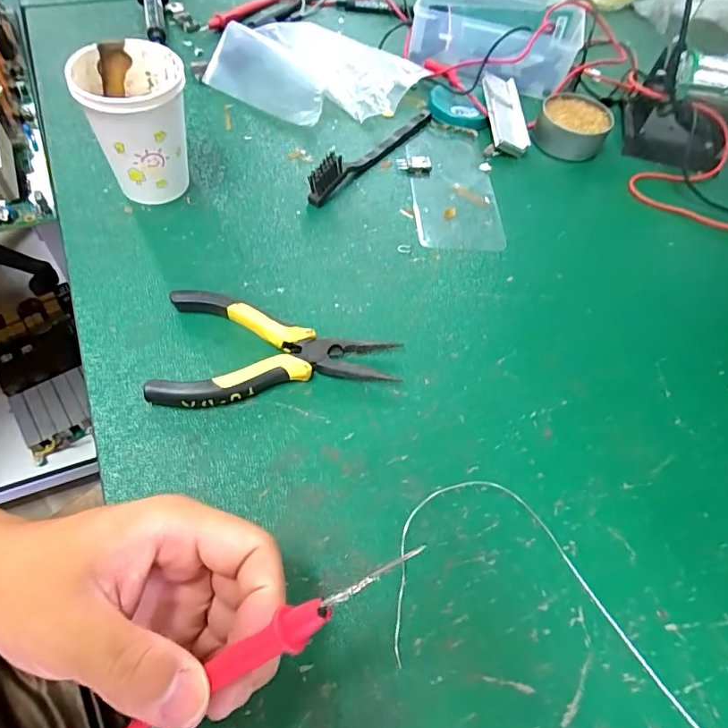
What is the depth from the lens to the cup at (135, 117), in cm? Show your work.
Edges: (137, 38), (138, 203)
Physical size parallel to the image plane ≈ 12.2 cm
Apparent size = √((138 − 137)² + (203 − 38)²) = 165 px
Focal length ≈ 500 px
Depth = focal length × physical size ÷ apparent size = 500 × 12.2 ÷ 165 = 37.0 cm
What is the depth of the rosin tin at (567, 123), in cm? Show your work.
Edges: (533, 127), (612, 127)
Physical size parallel to the image plane ≈ 7.4 cm
Apparent size = 612 − 533 = 79 px
Depth = focal length × physical size ÷ apparent size = 500 × 7.4 ÷ 79 = 46.8 cm
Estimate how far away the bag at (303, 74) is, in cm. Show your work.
Edges: (218, 40), (396, 110)
Physical size parallel to the image plane ≈ 18.5 cm
Apparent size = √((396 − 218)² + (110 − 40)²) = 191 px
Depth = focal length × physical size ÷ apparent size = 500 × 18.5 ÷ 191 = 48.4 cm
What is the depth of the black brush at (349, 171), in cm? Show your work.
Edges: (308, 201), (427, 111)
Physical size parallel to the image plane ≈ 12.7 cm
Apparent size = √((427 − 308)² + (201 − 111)²) = 149 px
Depth = focal length × physical size ÷ apparent size = 500 × 12.7 ÷ 149 = 42.6 cm
